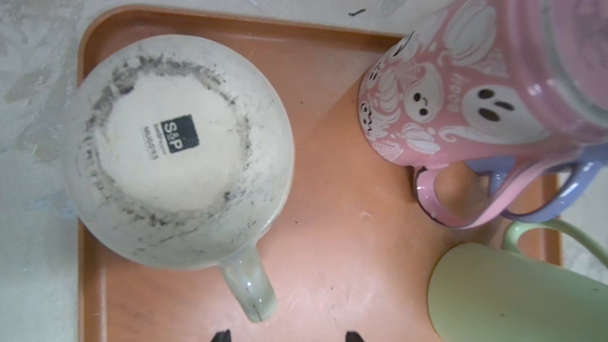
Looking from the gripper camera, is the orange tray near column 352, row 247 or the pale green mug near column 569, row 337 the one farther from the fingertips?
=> the pale green mug
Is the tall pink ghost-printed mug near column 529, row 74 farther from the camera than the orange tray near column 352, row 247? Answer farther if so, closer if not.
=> closer
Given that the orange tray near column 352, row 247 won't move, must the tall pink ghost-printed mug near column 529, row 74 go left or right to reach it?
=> left
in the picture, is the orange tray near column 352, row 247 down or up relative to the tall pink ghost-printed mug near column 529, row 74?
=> down
